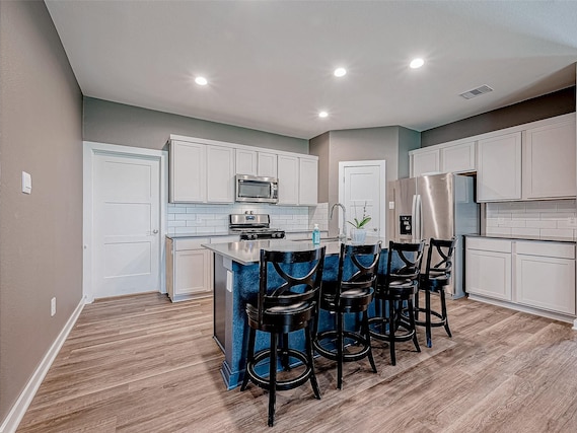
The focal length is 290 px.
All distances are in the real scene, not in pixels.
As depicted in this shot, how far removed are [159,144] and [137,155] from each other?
0.36 meters

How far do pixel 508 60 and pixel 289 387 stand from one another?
145 inches

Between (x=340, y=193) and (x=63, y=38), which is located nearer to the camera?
(x=63, y=38)

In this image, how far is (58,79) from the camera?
8.68 feet

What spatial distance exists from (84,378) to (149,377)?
466 mm

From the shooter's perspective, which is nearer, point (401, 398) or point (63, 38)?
point (401, 398)

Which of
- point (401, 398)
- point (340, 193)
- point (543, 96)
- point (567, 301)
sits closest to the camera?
point (401, 398)

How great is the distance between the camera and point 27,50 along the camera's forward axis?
1.90 m

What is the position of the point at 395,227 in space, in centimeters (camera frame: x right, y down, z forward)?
(184, 19, 487)

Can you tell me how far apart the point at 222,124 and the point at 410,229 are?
11.8ft

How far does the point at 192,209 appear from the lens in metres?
4.65

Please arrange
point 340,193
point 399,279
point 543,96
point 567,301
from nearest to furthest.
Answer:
point 399,279 < point 567,301 < point 543,96 < point 340,193

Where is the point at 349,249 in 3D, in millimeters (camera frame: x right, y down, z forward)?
(436, 238, 2043)

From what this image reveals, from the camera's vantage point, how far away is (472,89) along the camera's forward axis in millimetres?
3608

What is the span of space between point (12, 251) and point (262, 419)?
1.73 meters

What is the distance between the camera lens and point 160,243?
445cm

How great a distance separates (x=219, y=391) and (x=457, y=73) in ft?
12.7

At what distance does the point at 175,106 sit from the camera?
14.0 ft

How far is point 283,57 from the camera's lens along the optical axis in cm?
292

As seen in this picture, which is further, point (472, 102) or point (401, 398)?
point (472, 102)

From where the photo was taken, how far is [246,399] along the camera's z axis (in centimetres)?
190

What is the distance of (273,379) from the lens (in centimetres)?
171

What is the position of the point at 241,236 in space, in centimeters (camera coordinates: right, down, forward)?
(-73, 32, 455)
